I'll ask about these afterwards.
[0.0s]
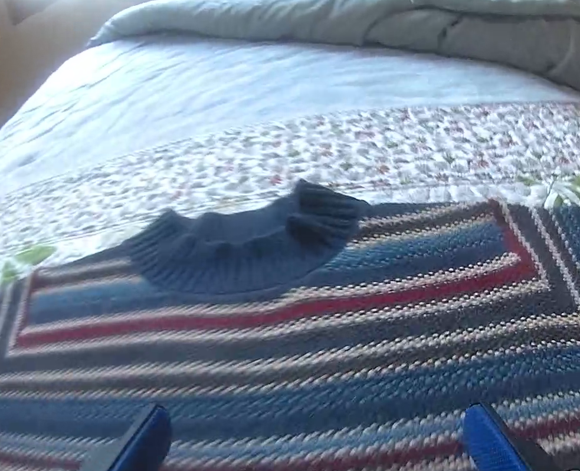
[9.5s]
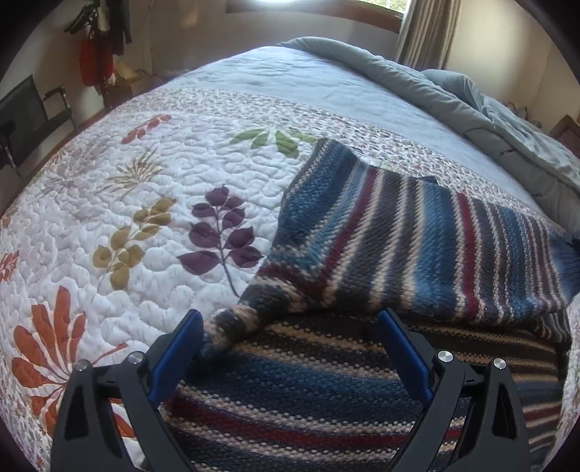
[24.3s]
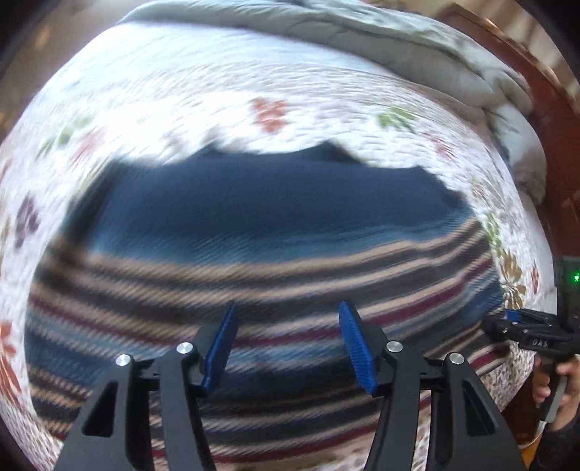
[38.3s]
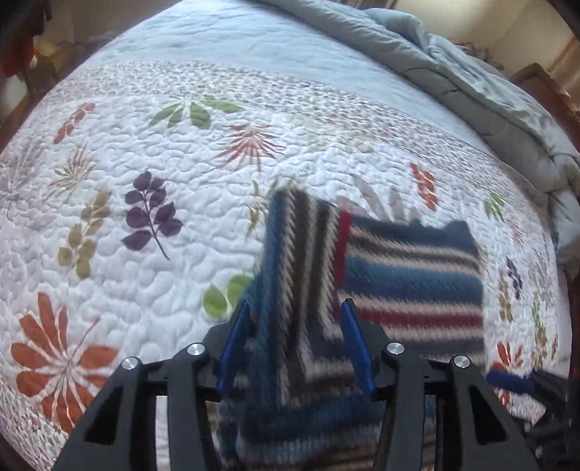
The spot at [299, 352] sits 5 in from the camera.
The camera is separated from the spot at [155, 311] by 7 in.
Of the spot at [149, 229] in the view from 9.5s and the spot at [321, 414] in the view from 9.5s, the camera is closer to the spot at [321, 414] in the view from 9.5s.
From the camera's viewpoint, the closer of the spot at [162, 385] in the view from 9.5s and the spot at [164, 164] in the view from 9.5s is the spot at [162, 385] in the view from 9.5s.
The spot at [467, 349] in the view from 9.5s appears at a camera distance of 5 in.
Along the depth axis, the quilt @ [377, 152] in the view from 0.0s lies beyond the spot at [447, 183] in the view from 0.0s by 2 in.
